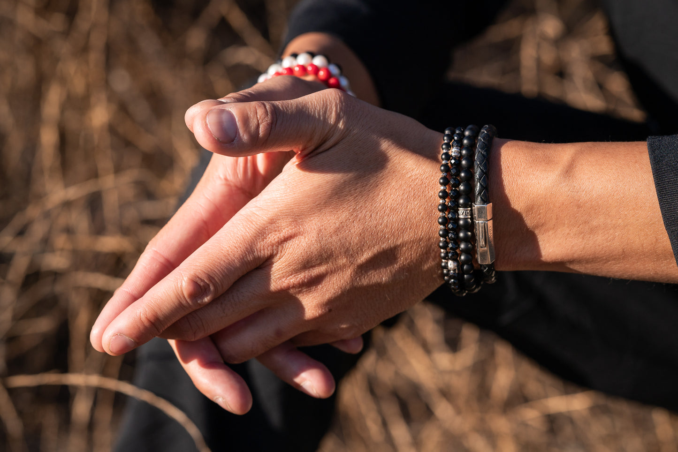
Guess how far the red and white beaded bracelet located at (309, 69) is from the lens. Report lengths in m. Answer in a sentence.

Relative to the camera, the red and white beaded bracelet located at (309, 69) sits at a depth of 0.295 m.

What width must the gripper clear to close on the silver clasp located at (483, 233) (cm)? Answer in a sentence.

The real width of the silver clasp located at (483, 233) is roughly 0.7 cm.

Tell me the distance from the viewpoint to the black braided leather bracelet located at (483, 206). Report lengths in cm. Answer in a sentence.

The estimated depth of the black braided leather bracelet located at (483, 206) from the camera is 23.5 cm.

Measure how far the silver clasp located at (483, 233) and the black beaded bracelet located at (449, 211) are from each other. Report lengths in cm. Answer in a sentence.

Taking depth into account, the silver clasp located at (483, 233) and the black beaded bracelet located at (449, 211) are 1.6 cm apart.

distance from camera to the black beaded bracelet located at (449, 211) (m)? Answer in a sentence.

Measured from the camera, the black beaded bracelet located at (449, 211) is 0.240 m away.

